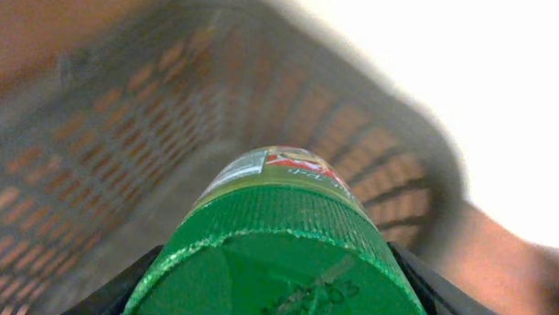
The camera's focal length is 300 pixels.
Prompt: Ranking the spot at (348,279) and the spot at (323,97) by distance from the camera, which comes out farther? Return JSON.
Response: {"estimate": "spot at (323,97)"}

Prompt: For this image, determine the depth of the spot at (61,254). (Unit: cm) Return JSON.
Response: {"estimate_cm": 33.0}

Prompt: What distance is there between the spot at (146,203) and the spot at (323,97)? (Unit: cm) Return JSON.
Response: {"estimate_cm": 28.6}

Prompt: Any idea how far the spot at (196,37) is from the spot at (214,158)? (Unit: cm) Return JSON.
Response: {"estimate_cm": 21.5}

